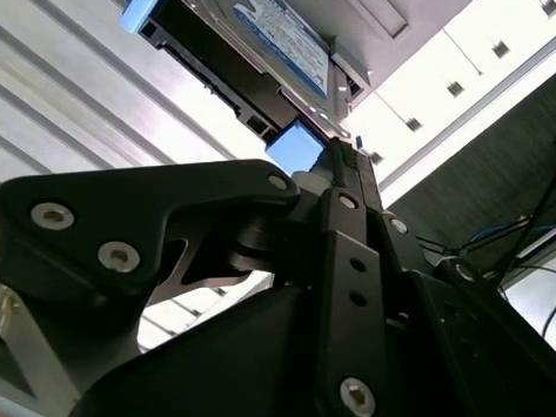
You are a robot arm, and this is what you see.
Pixel [20, 358] further away than pixel [550, 227]? Reply YES or NO.

NO

I'd like to know which is nearer the camera: pixel [278, 362] or pixel [28, 66].

Pixel [278, 362]

distance camera pixel [283, 363]

7.1 centimeters

Is pixel [382, 363] further back in the scene than pixel [259, 41]? Reply YES or NO.

NO

Any idea how far pixel [278, 362] is from pixel [259, 41]?

15.9 centimeters

Now find how far pixel [382, 363] is from pixel [28, 66].

36.5 centimeters

